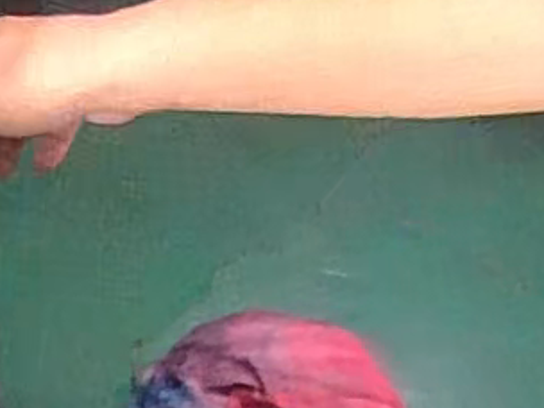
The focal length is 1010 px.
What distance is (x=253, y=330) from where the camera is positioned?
0.716 m

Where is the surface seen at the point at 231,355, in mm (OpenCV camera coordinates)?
(-28, 105, 701)

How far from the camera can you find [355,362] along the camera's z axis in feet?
2.317

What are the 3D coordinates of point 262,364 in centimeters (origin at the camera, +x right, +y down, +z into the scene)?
(-0.7, 11.0, 69.2)

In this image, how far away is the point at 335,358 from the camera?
0.700m

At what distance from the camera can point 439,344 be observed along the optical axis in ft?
2.478

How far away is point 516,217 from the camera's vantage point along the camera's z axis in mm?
832

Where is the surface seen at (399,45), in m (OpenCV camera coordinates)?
(0.047, -0.058, 0.372)

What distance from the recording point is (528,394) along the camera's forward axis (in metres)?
0.718

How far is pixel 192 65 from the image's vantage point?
1.291 feet

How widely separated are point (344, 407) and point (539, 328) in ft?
0.579

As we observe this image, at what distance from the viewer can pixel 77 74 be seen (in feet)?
1.329

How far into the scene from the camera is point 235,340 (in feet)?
2.326
